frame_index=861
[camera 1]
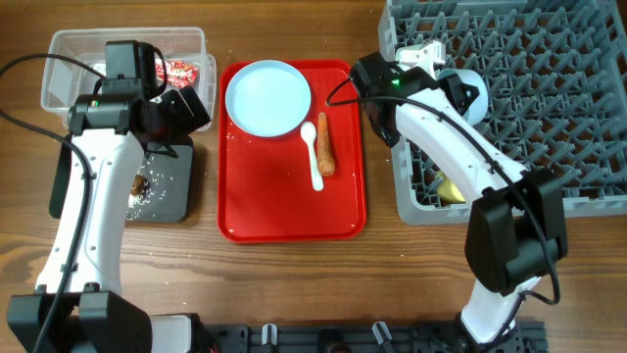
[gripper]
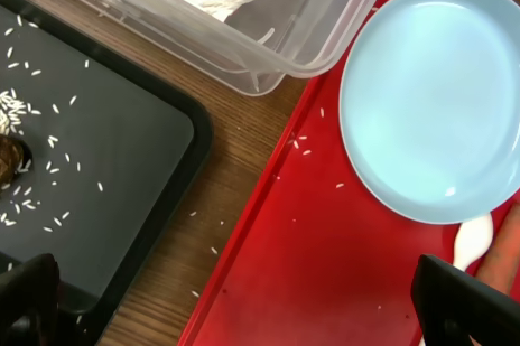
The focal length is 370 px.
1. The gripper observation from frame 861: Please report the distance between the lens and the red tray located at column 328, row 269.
approx. 28.9 centimetres
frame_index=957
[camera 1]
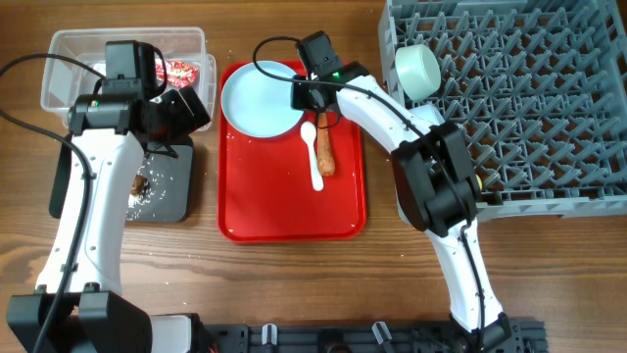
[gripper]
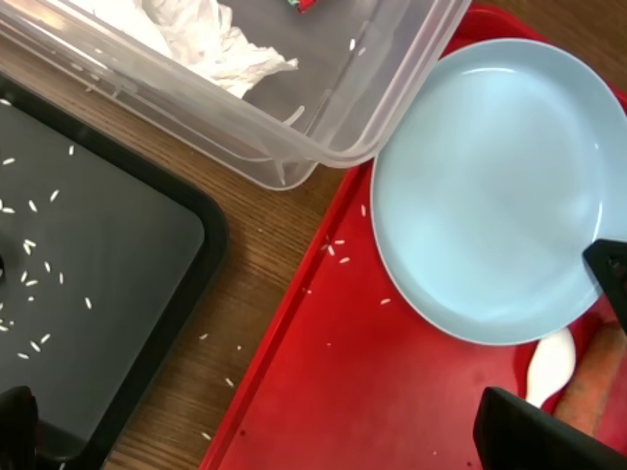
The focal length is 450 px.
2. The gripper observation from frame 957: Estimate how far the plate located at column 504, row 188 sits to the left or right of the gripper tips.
15.9 centimetres to the right
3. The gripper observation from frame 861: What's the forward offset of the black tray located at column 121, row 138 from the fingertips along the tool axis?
approx. 16.0 centimetres
